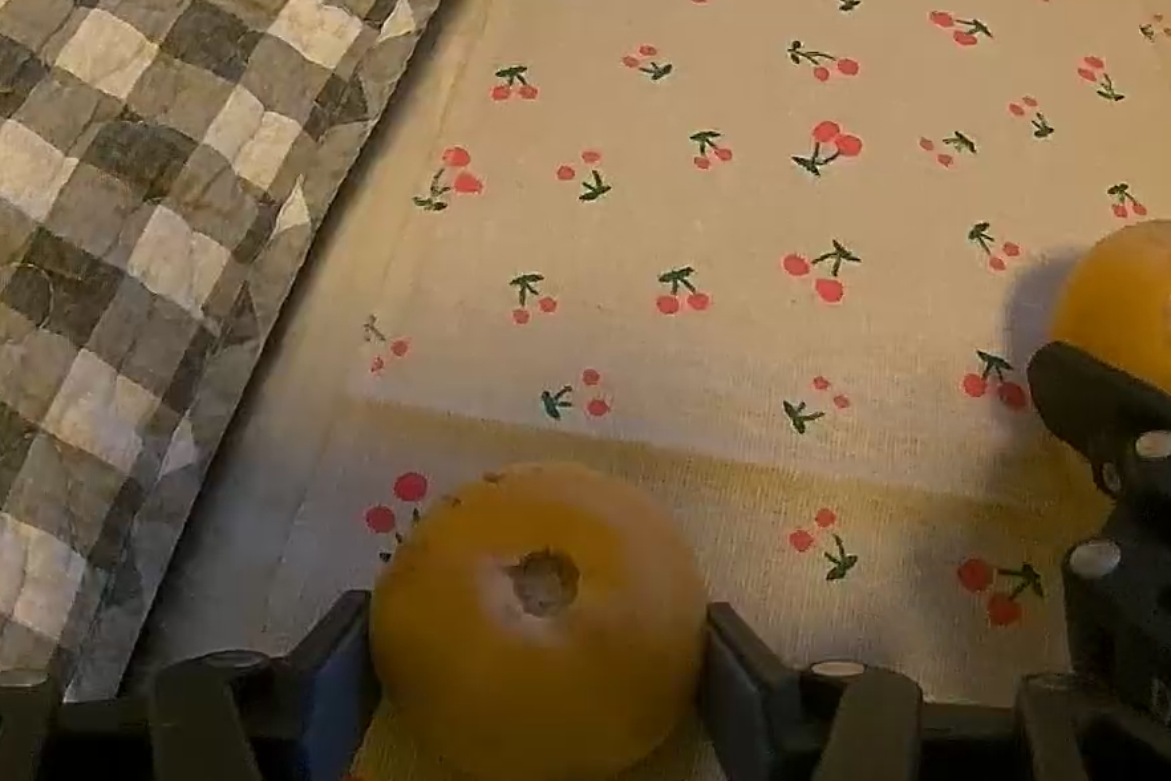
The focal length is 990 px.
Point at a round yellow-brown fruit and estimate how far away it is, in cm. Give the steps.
Pixel: (539, 612)
Edges: (407, 721), (683, 536)
Apparent size = √((683 − 407)² + (721 − 536)²) = 332 px
Physical size ≈ 4.6 cm
Depth = focal length × physical size / apparent size = 990 × 4.6 / 332 = 13.7 cm
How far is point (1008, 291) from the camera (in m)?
0.196
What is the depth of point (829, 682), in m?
0.104
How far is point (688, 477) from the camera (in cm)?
17.8
